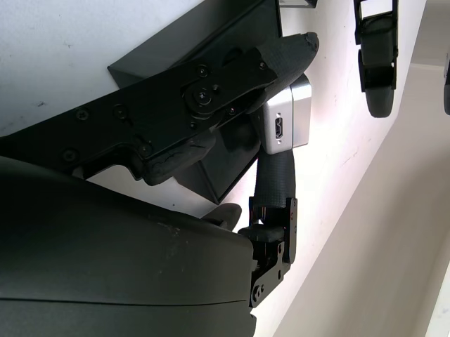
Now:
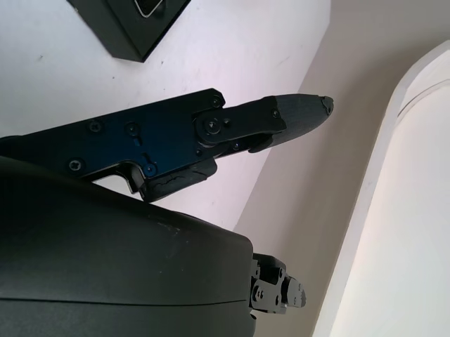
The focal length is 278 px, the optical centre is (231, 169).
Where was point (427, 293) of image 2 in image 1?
out of view
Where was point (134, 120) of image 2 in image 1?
on the gripper
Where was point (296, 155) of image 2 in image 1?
[346, 249]
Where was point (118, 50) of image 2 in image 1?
[187, 182]
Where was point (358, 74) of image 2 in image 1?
[421, 167]
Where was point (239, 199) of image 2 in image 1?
[281, 305]
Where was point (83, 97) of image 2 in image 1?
hidden
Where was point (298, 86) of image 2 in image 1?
[359, 179]
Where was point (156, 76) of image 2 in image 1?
hidden
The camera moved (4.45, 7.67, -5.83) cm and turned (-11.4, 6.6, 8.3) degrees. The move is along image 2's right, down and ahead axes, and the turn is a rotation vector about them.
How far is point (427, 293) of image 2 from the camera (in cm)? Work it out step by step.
Same point in image 1: out of view, so can't triangulate
Depth by eye ≈ 66.7 cm
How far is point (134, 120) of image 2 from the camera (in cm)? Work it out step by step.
Same point in image 1: it moves with the camera, so can't triangulate
Depth by eye ≈ 7.9 cm
